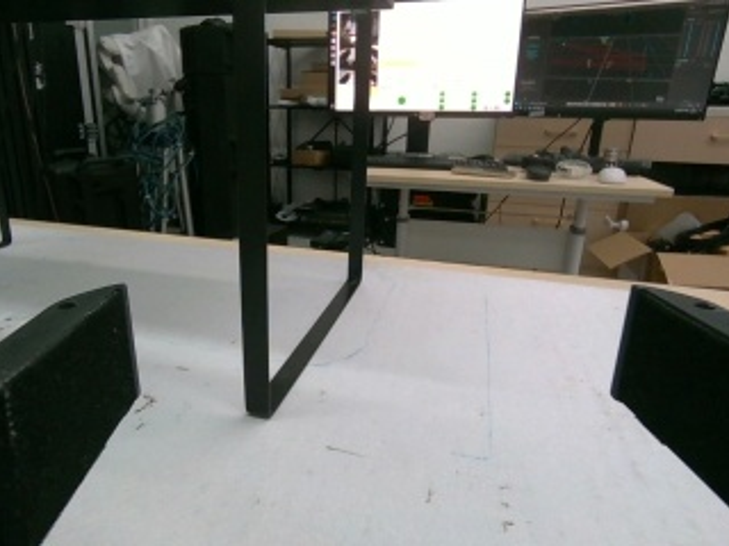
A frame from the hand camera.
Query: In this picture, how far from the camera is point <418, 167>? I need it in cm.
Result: 148.2 cm
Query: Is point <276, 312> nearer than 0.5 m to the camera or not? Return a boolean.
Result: True
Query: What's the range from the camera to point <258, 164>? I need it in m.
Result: 0.185 m
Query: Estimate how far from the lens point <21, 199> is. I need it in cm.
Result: 129.9 cm
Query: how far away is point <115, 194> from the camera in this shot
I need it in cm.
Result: 196.7 cm
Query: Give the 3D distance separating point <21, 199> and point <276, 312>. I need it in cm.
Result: 132.9 cm
